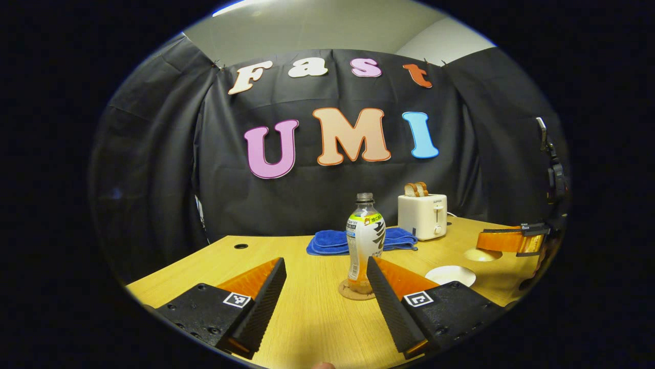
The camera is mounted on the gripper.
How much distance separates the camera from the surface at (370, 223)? around 22.6 centimetres
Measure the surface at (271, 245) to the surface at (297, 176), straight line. around 36.1 centimetres
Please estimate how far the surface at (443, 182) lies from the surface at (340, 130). around 66.1 centimetres
